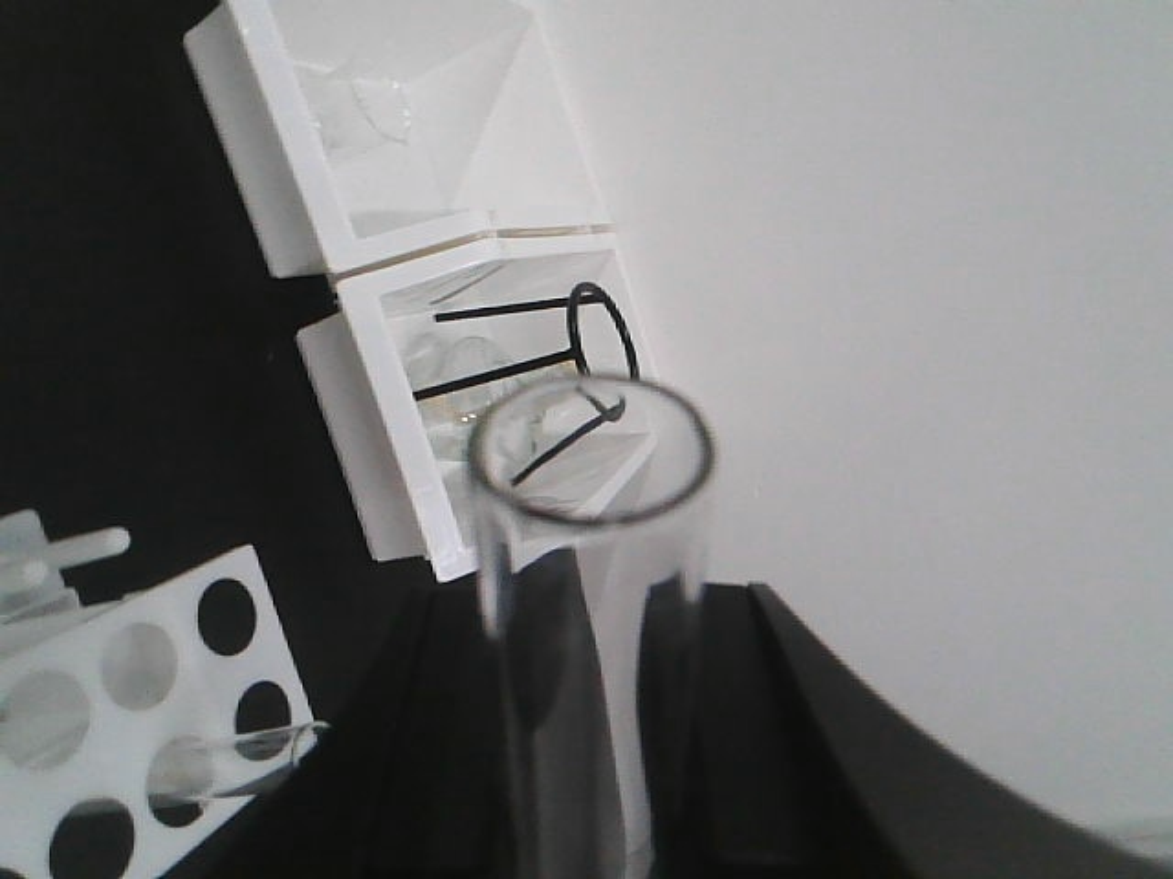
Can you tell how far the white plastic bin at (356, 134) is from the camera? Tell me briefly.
Roughly 54 cm from the viewpoint.

